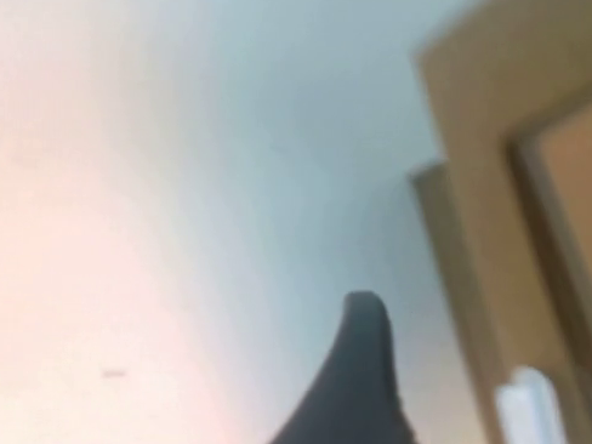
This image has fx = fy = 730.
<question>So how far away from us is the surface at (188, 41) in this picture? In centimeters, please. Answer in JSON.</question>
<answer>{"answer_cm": 41.3}</answer>
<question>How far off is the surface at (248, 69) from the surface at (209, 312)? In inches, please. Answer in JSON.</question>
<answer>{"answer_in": 6.1}</answer>
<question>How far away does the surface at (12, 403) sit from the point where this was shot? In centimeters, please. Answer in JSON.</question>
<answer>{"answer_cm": 29.0}</answer>
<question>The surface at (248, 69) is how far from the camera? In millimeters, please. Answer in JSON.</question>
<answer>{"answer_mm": 435}</answer>
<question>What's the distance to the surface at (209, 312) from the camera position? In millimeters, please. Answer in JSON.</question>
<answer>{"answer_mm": 359}</answer>
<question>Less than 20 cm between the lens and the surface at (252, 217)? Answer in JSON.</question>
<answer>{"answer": false}</answer>
